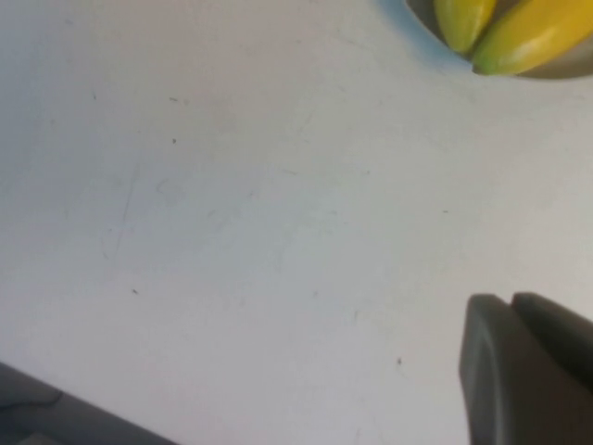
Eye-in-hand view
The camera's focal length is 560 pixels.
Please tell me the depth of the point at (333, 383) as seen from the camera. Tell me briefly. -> Around 345 mm.
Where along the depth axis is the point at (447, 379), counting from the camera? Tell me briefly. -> 337 mm from the camera.
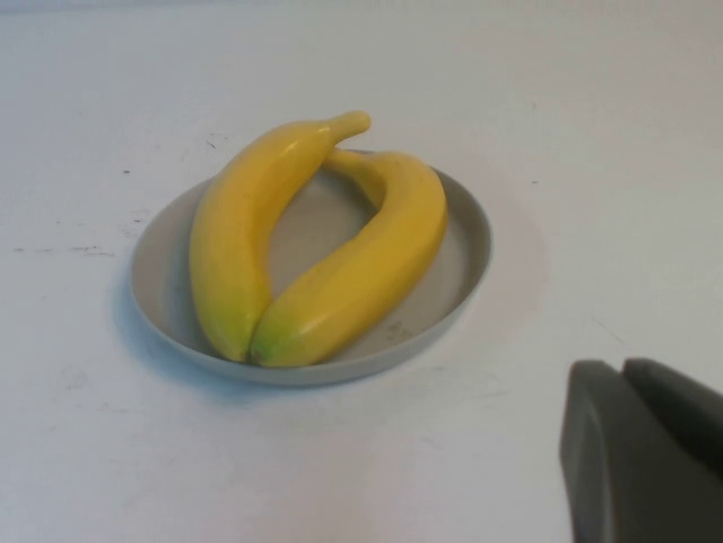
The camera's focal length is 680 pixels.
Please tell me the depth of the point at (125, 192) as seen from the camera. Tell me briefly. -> Around 452 mm.
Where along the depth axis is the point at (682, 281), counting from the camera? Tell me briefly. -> 346 mm from the camera.
